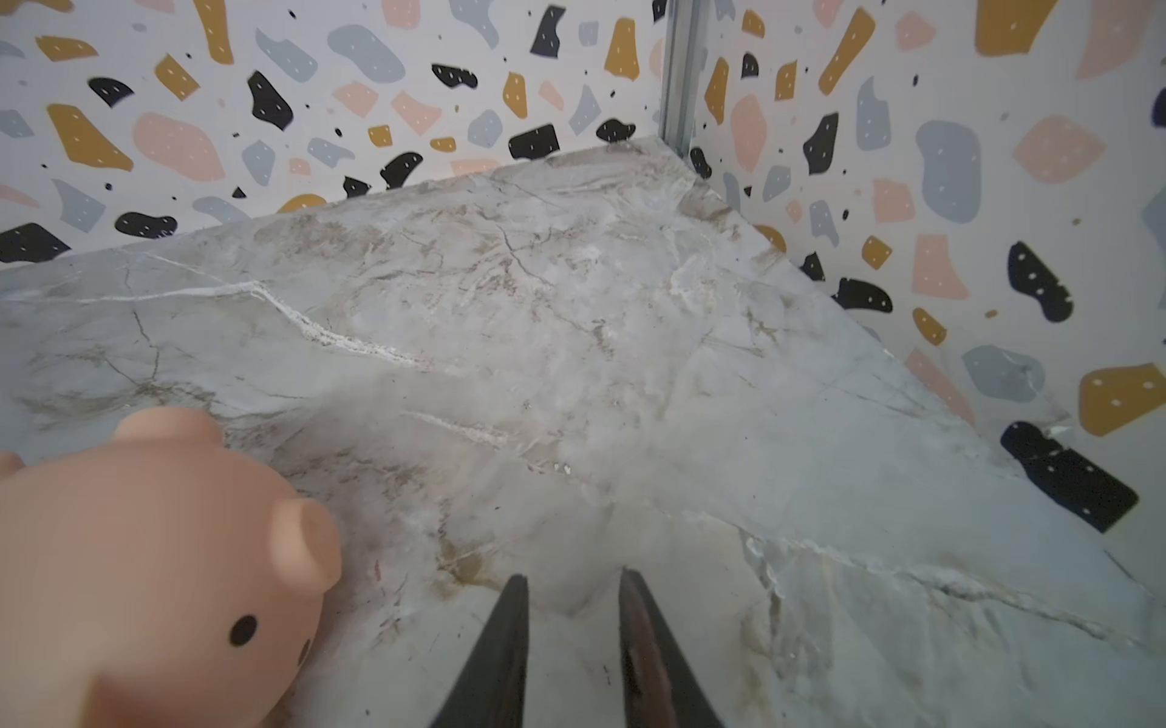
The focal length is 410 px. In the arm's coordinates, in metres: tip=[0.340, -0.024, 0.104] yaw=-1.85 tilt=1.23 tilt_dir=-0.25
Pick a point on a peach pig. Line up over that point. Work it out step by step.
Peach pig: pixel (145, 567)
Spot straight below the gripper: (589, 671)
Error right in the picture ~ -0.112 m
Error up in the picture ~ 0.006 m
Picture right, in the arm's axes = (cos(yaw), sin(yaw)) = (cos(-1.85), sin(-1.85)) = (-0.276, -0.961)
Picture up, in the arm's axes = (-sin(yaw), cos(yaw)) = (0.961, -0.276)
Move = error right * picture right + error up * picture up = -0.112 * (-0.276, -0.961) + 0.006 * (0.961, -0.276) = (0.037, 0.106) m
Goal = tip + move = (0.340, -0.024) + (0.037, 0.106) = (0.377, 0.082) m
Length of the move = sqrt(0.037**2 + 0.106**2) = 0.112 m
Lined up already (within 0.02 m)? 0.112 >= 0.02, so no
